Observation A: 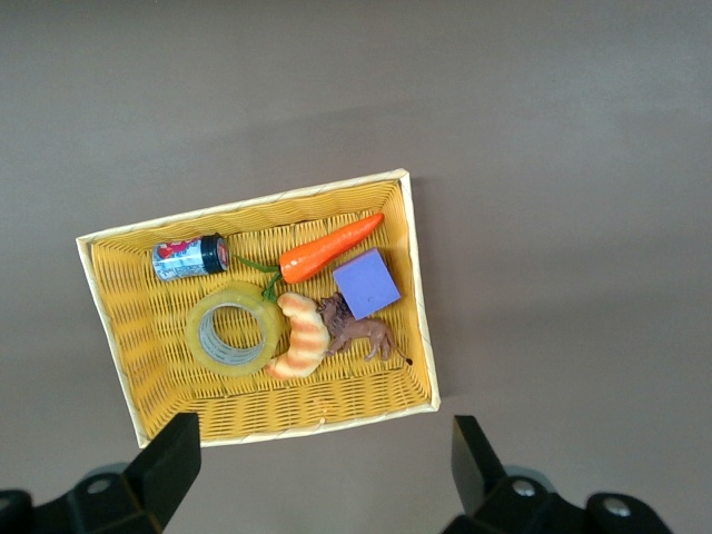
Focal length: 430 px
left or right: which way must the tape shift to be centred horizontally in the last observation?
right
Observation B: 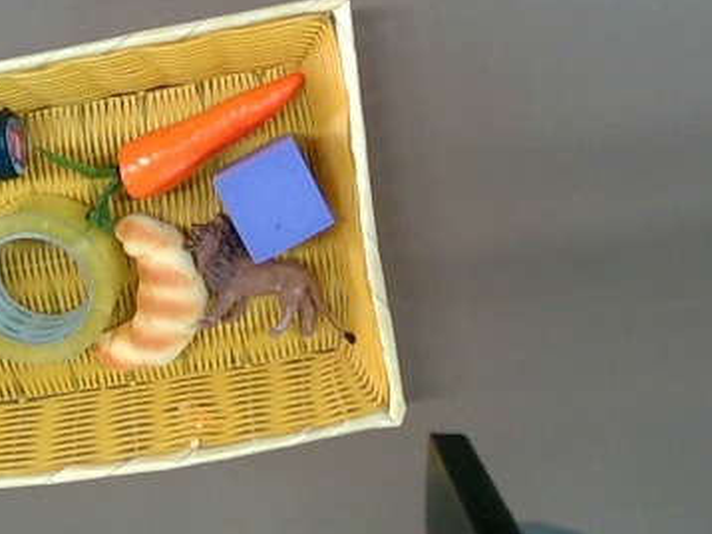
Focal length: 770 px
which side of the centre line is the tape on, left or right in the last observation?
left
